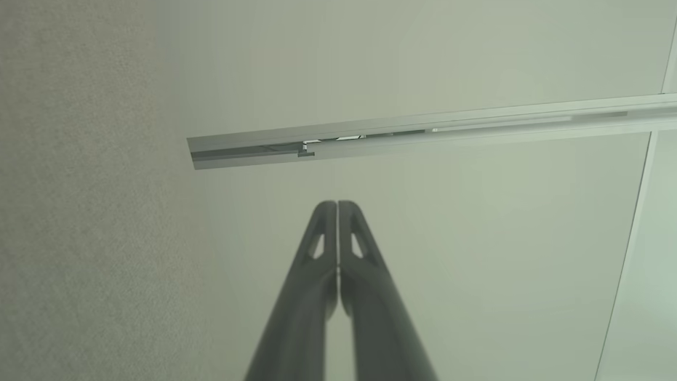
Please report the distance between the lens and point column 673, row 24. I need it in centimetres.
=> about 67.2 centimetres
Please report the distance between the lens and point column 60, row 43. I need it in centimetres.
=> about 20.4 centimetres
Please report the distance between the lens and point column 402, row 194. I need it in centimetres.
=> about 78.4 centimetres
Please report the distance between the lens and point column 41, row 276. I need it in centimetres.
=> about 17.7 centimetres
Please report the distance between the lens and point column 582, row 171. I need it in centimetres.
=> about 78.9 centimetres
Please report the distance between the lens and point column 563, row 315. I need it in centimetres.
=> about 93.2 centimetres
